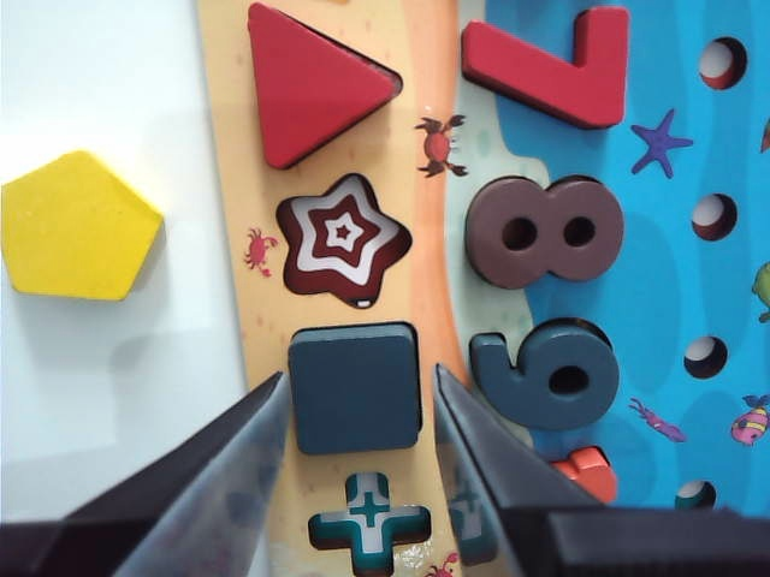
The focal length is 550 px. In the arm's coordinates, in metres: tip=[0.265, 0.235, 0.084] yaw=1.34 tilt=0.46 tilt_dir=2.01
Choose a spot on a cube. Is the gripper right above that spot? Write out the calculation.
Cube: pixel (355, 387)
Where the gripper would land: (359, 383)
Error right in the image ≈ -0.001 m
Error up in the image ≈ -0.002 m
Image right, in the arm's axes = (cos(yaw), sin(yaw)) = (cos(1.34), sin(1.34)) = (0.229, 0.973)
Image up, in the arm's axes = (-sin(yaw), cos(yaw)) = (-0.973, 0.229)
Move = error right · image right + error up · image up = -0.001 · (0.229, 0.973) + (-0.002) · (-0.973, 0.229) = (0.002, -0.001) m
Goal = tip + move = (0.265, 0.235) + (0.002, -0.001) = (0.267, 0.234) m
Distance to move = √(0.002² + (-0.001)²) = 0.002 m
Lined up (within 0.02 m)? 0.002 < 0.02, so yes
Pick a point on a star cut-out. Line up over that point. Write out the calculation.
Star cut-out: pixel (343, 233)
Where the gripper would land: (359, 383)
Error right in the image ≈ -0.001 m
Error up in the image ≈ 0.036 m
Image right, in the arm's axes = (cos(yaw), sin(yaw)) = (cos(1.34), sin(1.34)) = (0.229, 0.973)
Image up, in the arm's axes = (-sin(yaw), cos(yaw)) = (-0.973, 0.229)
Move = error right · image right + error up · image up = -0.001 · (0.229, 0.973) + 0.036 · (-0.973, 0.229) = (-0.035, 0.007) m
Goal = tip + move = (0.265, 0.235) + (-0.035, 0.007) = (0.230, 0.242) m
Distance to move = √((-0.035)² + 0.007²) = 0.036 m
Lined up already (within 0.02 m)? 0.036 ≥ 0.02, so no
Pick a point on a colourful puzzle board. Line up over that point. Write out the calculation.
Colourful puzzle board: pixel (235, 146)
Where the gripper would land: (359, 383)
Error right in the image ≈ -0.030 m
Error up in the image ≈ 0.056 m
Image right, in the arm's axes = (cos(yaw), sin(yaw)) = (cos(1.34), sin(1.34)) = (0.229, 0.973)
Image up, in the arm's axes = (-sin(yaw), cos(yaw)) = (-0.973, 0.229)
Move = error right · image right + error up · image up = -0.030 · (0.229, 0.973) + 0.056 · (-0.973, 0.229) = (-0.061, -0.016) m
Goal = tip + move = (0.265, 0.235) + (-0.061, -0.016) = (0.204, 0.219) m
Distance to move = √((-0.061)² + (-0.016)²) = 0.063 m
Lined up already (within 0.02 m)? 0.063 ≥ 0.02, so no
